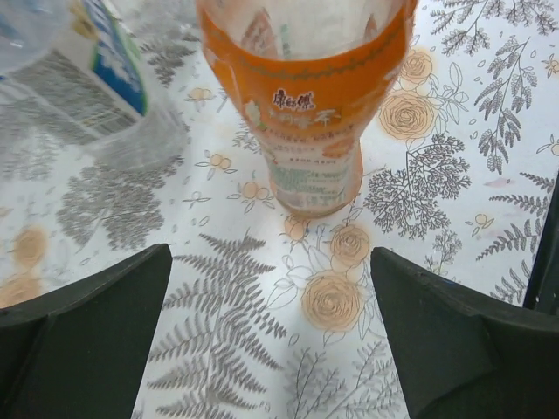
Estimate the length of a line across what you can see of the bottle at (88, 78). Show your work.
True size ≈ 7.0 cm
Edges: (29, 117), (136, 48)
Size in the image = √((136 - 29)² + (117 - 48)²) = 127 px
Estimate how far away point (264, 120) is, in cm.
9.9
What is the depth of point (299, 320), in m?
0.233
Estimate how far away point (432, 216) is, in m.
0.235
